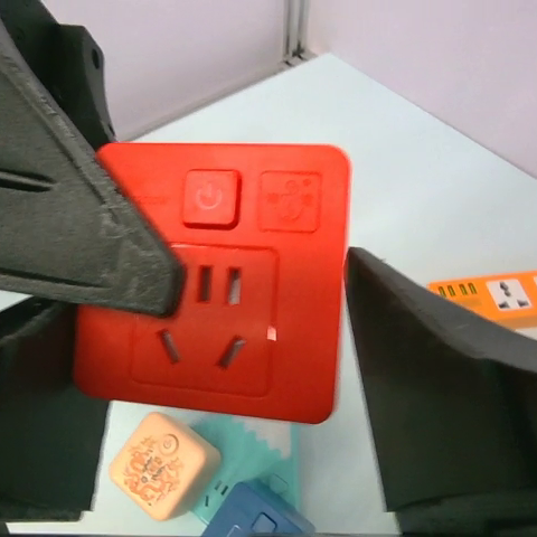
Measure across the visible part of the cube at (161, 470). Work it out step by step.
True span ≈ 5.8 cm
Edges: (138, 502), (191, 431)
Span in pixels = √((191 - 138)² + (502 - 431)²) = 89 px
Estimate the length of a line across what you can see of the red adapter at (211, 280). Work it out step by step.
True span ≈ 6.4 cm
Edges: (202, 410), (222, 144)
Span in pixels = √((222 - 202)² + (410 - 144)²) = 267 px
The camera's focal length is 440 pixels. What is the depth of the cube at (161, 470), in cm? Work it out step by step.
Distance from the camera = focal length × true span / span in pixels = 440 × 5.8 / 89 = 28.7 cm
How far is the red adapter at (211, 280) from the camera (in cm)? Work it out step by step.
Distance from the camera = focal length × true span / span in pixels = 440 × 6.4 / 267 = 10.5 cm
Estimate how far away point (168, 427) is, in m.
0.314
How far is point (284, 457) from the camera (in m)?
0.350
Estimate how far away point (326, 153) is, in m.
0.106
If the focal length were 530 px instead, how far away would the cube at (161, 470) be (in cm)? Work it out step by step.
Distance from the camera = focal length × true span / span in pixels = 530 × 5.8 / 89 = 34.5 cm
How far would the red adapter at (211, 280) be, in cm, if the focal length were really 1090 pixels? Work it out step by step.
Distance from the camera = focal length × true span / span in pixels = 1090 × 6.4 / 267 = 26.1 cm
